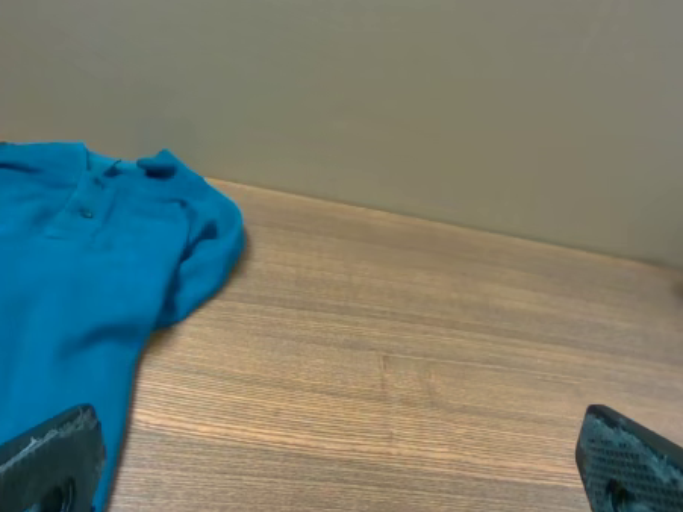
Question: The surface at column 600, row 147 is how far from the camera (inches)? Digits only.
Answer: 23.1

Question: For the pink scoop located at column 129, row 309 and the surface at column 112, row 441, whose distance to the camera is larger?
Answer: can't see any pink scoop

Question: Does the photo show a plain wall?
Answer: yes

